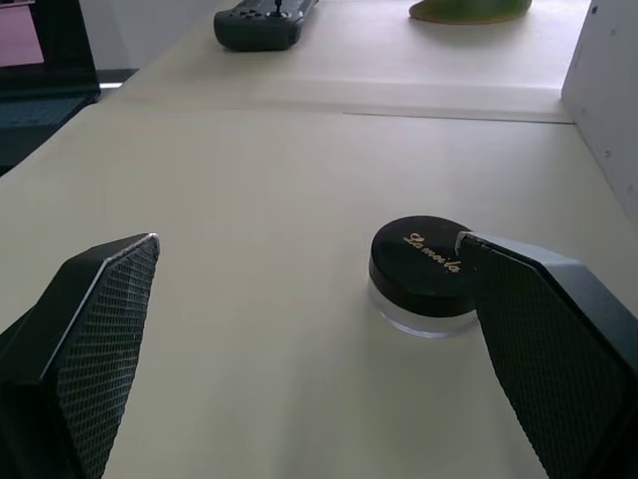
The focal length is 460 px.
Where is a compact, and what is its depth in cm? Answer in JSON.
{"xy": [419, 285], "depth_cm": 18.3}
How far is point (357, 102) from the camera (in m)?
0.372
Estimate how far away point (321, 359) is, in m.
0.186
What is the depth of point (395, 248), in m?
0.200
